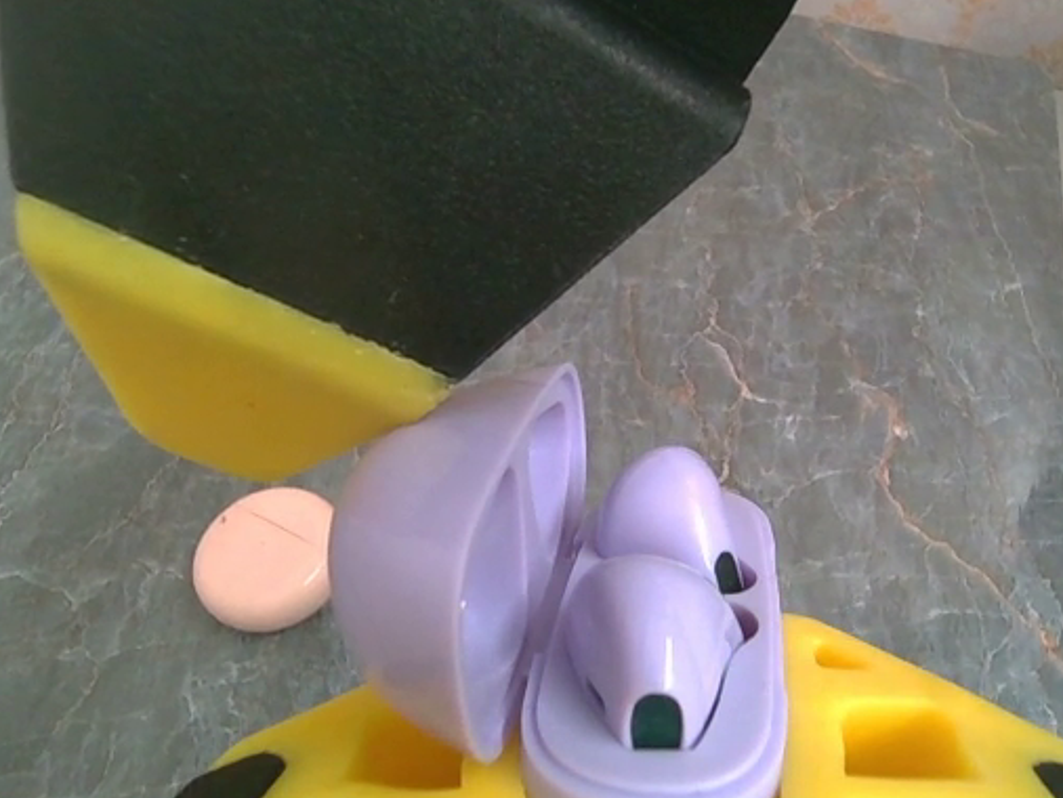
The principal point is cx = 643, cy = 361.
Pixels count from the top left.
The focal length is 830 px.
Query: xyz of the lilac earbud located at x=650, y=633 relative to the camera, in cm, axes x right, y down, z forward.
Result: (0.0, 2.0, 5.9)
